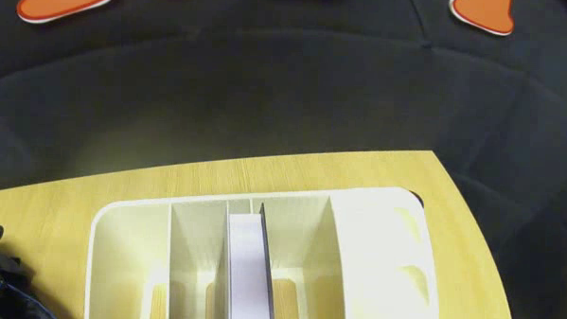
I wonder if point (295,94) is further away from the camera than the white bookshelf @ (121,273). (yes/no) Yes.
I wonder if point (244,186) is further away from the camera than point (79,87). (yes/no) Yes.
I wonder if point (236,23) is further away from the camera than point (451,228). (yes/no) No.
camera to point (284,39) distance pls About 36.4 centimetres.
Find the distance between point (94,112) and the camera. About 38.8 centimetres.
